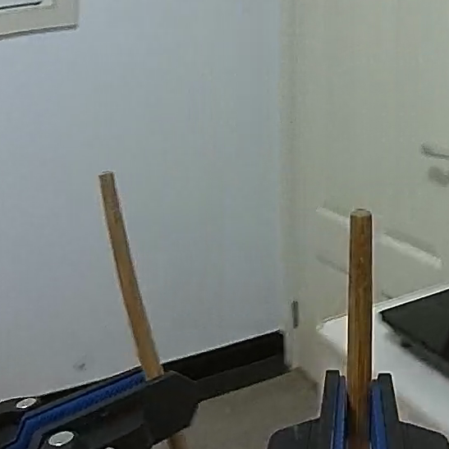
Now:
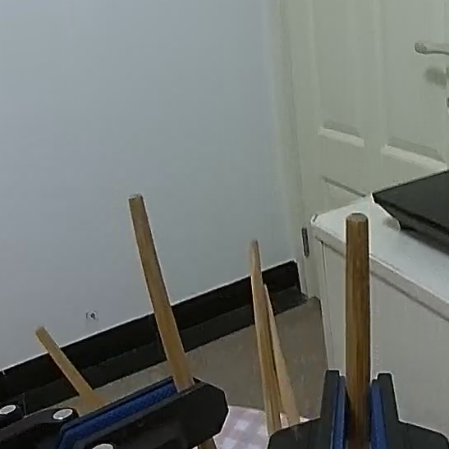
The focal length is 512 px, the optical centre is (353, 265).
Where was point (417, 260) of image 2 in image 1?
[412, 378]
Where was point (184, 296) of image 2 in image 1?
[174, 356]
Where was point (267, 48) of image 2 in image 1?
[274, 121]
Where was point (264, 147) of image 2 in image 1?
[263, 219]
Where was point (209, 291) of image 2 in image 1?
[199, 353]
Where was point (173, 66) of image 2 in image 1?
[182, 131]
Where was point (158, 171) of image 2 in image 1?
[159, 234]
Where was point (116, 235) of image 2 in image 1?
[111, 291]
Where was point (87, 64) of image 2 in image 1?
[99, 120]
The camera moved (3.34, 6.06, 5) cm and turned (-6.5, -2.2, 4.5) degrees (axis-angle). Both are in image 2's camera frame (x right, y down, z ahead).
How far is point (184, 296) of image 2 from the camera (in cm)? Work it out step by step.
In image 1: (174, 356)
Lens distortion: too large to triangulate
Depth by eye: about 165.8 cm
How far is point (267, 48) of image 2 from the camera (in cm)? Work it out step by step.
In image 1: (274, 121)
Lens distortion: too large to triangulate
Depth by eye: about 147.5 cm
